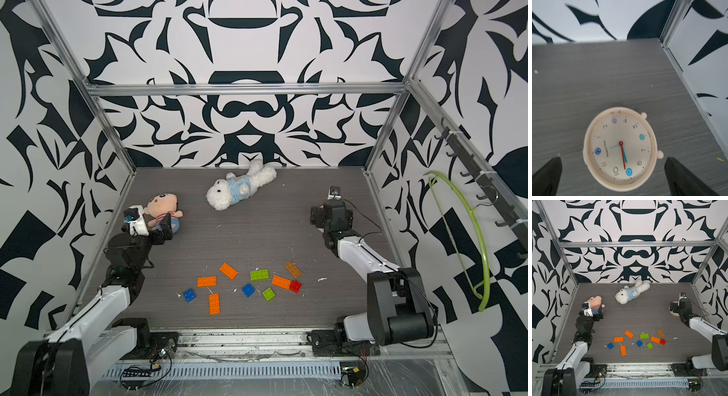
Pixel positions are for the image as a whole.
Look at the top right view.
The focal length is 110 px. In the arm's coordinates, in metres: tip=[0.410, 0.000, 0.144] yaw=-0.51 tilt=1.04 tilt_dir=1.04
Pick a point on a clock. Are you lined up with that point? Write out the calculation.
Clock: pixel (620, 136)
Going straight down, the gripper lands at: (616, 168)
Gap right in the picture ~ 0.007 m
Gap up in the picture ~ 0.045 m
Picture right, in the arm's axes = (cos(yaw), sin(yaw)) = (cos(-0.51), sin(-0.51)) = (0.873, -0.488)
Picture up, in the arm's axes = (-sin(yaw), cos(yaw)) = (0.488, 0.873)
Move = gap right * picture right + gap up * picture up = 0.007 * (0.873, -0.488) + 0.045 * (0.488, 0.873) = (0.028, 0.036) m
New position = tip + move = (0.410, 0.000) + (0.028, 0.036) = (0.438, 0.036) m
Length of the move = sqrt(0.028**2 + 0.036**2) = 0.046 m
Lined up (within 0.02 m)? 0.046 >= 0.02, so no
